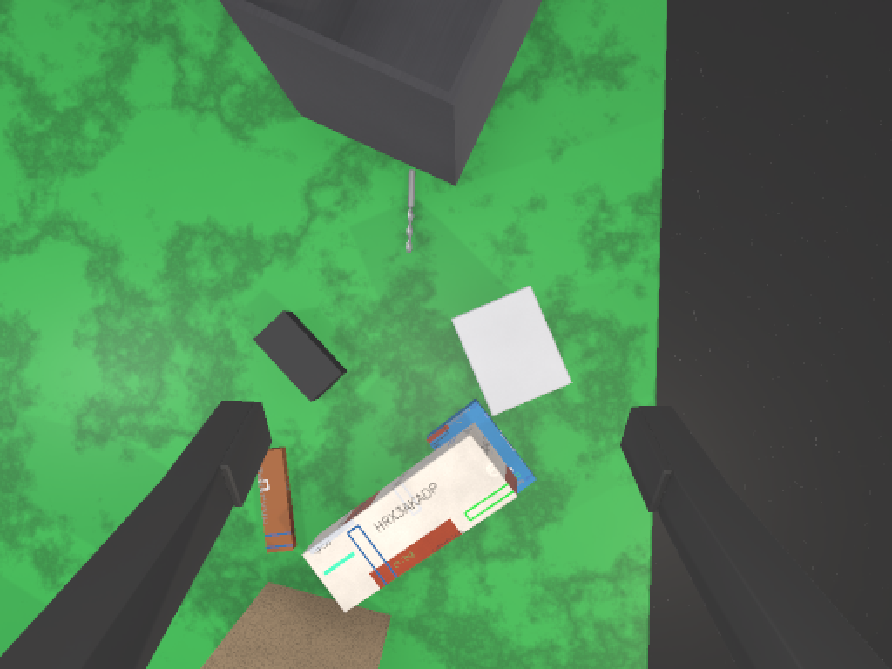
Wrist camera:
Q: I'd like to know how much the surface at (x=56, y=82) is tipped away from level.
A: 0°.
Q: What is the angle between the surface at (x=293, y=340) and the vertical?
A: 89°.
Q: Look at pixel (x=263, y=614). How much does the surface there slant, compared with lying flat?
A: 90°.
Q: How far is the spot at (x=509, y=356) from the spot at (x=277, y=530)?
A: 209 millimetres.
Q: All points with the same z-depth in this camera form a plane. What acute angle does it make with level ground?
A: 2°.
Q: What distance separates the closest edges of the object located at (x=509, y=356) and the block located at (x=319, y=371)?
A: 83 millimetres.
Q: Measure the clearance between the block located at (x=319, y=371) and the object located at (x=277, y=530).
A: 42 millimetres.
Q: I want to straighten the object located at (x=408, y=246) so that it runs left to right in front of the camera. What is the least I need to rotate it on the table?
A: 88°.
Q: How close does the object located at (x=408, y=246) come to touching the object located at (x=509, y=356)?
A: 58 millimetres.
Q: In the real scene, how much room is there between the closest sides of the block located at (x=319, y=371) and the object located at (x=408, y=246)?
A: 89 millimetres.
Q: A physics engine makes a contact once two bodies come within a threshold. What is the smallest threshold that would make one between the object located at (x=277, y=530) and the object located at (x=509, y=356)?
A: 146 millimetres.
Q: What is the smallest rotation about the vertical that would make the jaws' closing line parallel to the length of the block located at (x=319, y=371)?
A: 46°.
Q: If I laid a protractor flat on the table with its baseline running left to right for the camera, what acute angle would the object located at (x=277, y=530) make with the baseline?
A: 83°.
